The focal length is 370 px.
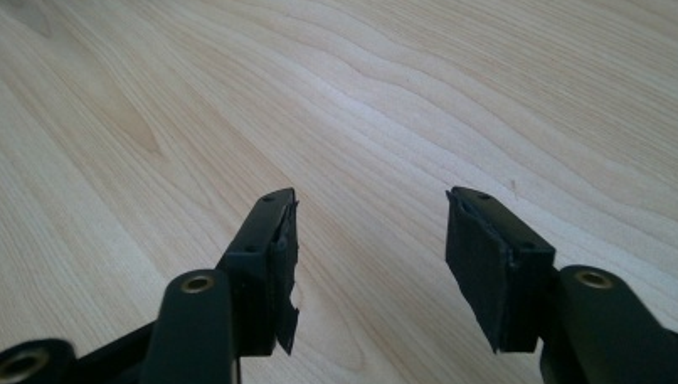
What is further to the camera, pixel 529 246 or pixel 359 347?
pixel 359 347

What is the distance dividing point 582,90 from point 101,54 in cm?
28.5

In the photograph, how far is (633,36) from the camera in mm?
181

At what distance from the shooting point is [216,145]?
0.197m

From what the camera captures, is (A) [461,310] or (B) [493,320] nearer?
(B) [493,320]

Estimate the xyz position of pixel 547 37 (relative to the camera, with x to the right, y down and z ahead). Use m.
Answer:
(0.109, -0.081, 0.189)

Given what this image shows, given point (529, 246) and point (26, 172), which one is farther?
point (26, 172)

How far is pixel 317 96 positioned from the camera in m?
0.199

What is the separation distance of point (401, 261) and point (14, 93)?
0.269m

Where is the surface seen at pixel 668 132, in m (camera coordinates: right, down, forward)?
(0.148, -0.027, 0.161)

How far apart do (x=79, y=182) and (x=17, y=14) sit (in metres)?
0.168

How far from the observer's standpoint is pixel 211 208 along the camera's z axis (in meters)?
0.184

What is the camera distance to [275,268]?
75mm

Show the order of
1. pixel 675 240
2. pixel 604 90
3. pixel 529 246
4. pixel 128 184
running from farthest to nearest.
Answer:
pixel 128 184 → pixel 604 90 → pixel 675 240 → pixel 529 246

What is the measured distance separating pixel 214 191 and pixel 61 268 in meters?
0.087

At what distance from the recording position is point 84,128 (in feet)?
0.715

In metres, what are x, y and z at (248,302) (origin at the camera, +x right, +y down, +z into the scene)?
(-0.018, 0.022, 0.072)

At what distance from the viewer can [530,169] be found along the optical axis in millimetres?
165

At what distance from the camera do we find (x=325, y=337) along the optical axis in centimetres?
15.3

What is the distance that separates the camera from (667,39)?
0.582 ft

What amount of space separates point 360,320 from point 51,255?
164mm

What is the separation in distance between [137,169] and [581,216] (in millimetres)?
220

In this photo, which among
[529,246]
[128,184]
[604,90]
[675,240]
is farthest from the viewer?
[128,184]
